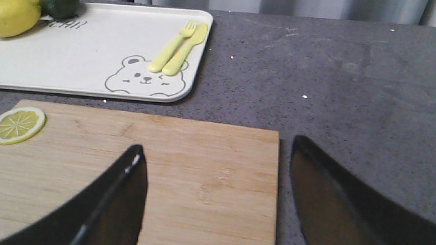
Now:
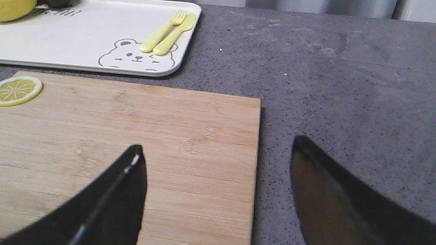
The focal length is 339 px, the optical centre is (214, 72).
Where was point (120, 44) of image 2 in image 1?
[128, 62]
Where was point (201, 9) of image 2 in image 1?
[212, 17]
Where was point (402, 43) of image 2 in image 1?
[432, 56]
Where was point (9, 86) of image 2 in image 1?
[10, 120]
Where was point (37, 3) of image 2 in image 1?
[41, 15]
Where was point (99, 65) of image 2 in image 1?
[106, 88]
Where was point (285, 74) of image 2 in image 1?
[304, 97]
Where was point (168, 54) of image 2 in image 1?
[178, 74]
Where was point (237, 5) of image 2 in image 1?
[251, 11]
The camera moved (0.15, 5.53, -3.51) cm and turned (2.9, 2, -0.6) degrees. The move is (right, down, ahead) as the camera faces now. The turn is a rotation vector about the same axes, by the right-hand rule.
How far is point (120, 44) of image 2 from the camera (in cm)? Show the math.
Match in image 1: (128, 62)
Lens distortion: small
Without the rotation = (128, 62) rotated by (-2.9, -2, 0.6) degrees = (115, 78)
Disparity in y = 78 - 44 = 34 px
Pixels from centre = 78 - 72 = 6 px
Depth = (focal length * move down - pixels from centre * move ahead) / disparity = (339 * 5.53 - 6 * (-3.51)) / 34 = (1874.67 - (-21.06)) / 34 = 1895.73 / 34 = 55.8 cm
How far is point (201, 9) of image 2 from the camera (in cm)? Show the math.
Match in image 1: (212, 17)
Lens distortion: small
Without the rotation = (212, 17) rotated by (-2.9, -2, 0.6) degrees = (201, 34)
Disparity in y = 34 - 9 = 25 px
Pixels from centre = 34 - 72 = -38 px
Depth = (focal length * move down - pixels from centre * move ahead) / disparity = (339 * 5.53 - (-38) * (-3.51)) / 25 = (1874.67 - 133.38) / 25 = 1741.29 / 25 = 69.7 cm
